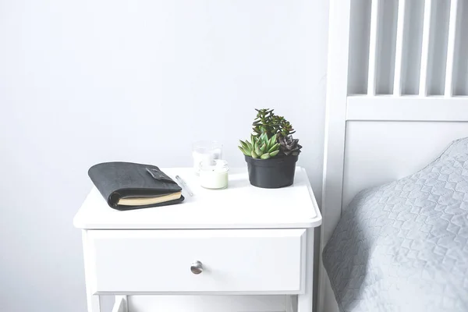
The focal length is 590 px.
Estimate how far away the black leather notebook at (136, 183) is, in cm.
126.9
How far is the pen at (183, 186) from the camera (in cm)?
139.3
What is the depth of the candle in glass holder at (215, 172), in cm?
137.0
